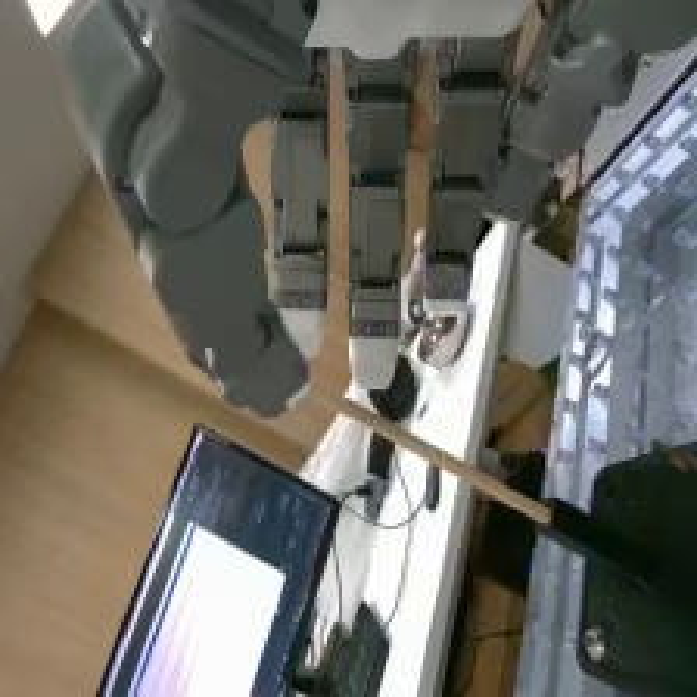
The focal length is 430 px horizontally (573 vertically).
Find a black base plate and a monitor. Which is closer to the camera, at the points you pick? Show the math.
Black base plate: pixel (648, 645), depth: about 15.7 cm
Monitor: pixel (222, 598), depth: about 80.9 cm
Comparison: 15.7 < 80.9
Closer: black base plate
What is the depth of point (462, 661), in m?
1.66
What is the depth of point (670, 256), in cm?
22.4
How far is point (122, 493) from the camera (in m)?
2.32
